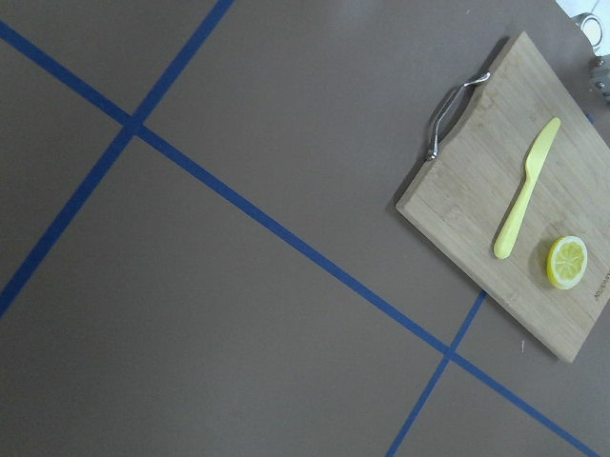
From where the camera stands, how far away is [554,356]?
56.4 centimetres

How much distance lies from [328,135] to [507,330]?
0.323m

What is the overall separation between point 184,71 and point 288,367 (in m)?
0.281

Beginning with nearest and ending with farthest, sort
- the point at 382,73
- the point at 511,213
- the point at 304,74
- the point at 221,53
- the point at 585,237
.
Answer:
the point at 221,53
the point at 304,74
the point at 382,73
the point at 511,213
the point at 585,237

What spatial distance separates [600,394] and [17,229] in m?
0.718

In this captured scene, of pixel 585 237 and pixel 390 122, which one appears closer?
pixel 390 122

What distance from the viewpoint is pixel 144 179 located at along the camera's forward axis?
0.358 metres

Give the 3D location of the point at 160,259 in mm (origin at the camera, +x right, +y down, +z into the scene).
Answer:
(-121, 24, 370)

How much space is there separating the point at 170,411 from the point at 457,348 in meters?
0.314

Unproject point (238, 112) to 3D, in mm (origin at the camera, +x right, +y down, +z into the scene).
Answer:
(-57, -102, 380)

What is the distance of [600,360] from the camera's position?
1.968ft

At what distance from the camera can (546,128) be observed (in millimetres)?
496

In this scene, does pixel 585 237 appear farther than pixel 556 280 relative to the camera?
Yes

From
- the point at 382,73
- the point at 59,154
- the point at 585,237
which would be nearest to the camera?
the point at 59,154

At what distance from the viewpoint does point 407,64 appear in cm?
43.7

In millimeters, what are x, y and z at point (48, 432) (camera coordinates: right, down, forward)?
(-206, 161, 352)

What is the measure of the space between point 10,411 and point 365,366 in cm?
31.3

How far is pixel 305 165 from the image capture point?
408mm

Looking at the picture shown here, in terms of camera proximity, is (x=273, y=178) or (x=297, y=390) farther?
(x=297, y=390)

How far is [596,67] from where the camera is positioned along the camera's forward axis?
528mm

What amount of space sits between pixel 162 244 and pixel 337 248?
0.533ft

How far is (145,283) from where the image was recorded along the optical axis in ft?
1.205

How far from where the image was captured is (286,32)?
388 millimetres
